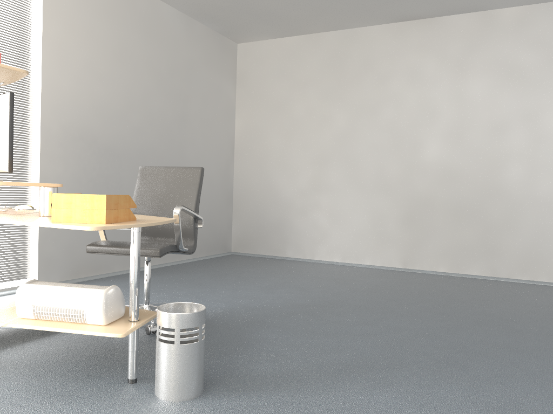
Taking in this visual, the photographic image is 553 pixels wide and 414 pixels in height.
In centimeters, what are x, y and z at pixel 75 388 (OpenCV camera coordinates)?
(-87, 79, 208)

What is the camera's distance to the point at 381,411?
195 centimetres

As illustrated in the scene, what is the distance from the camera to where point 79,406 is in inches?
75.3

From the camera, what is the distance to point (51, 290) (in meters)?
2.09

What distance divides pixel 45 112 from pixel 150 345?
2469 mm

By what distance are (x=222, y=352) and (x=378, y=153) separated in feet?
12.8

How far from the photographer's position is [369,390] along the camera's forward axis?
216 centimetres

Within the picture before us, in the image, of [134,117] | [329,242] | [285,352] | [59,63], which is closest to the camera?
[285,352]

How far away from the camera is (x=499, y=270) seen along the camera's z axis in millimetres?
5290

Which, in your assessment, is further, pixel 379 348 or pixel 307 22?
pixel 307 22

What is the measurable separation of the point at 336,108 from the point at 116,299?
15.0 feet

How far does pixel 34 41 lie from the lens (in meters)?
4.08

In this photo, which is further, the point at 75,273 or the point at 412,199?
the point at 412,199

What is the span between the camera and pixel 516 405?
2.05 m

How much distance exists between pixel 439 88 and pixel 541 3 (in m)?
1.31

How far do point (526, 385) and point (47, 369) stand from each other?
2282mm

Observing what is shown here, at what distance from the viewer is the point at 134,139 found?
5047 millimetres

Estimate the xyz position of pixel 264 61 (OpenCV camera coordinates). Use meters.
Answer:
(-0.16, -2.00, 6.58)

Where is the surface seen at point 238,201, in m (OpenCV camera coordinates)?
(-0.54, -0.08, 6.80)

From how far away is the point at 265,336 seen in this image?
9.62 ft

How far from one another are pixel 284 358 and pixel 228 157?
4474mm

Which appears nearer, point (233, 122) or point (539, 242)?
point (539, 242)

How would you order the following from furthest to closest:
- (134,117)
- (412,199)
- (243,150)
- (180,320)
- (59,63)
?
(243,150)
(412,199)
(134,117)
(59,63)
(180,320)
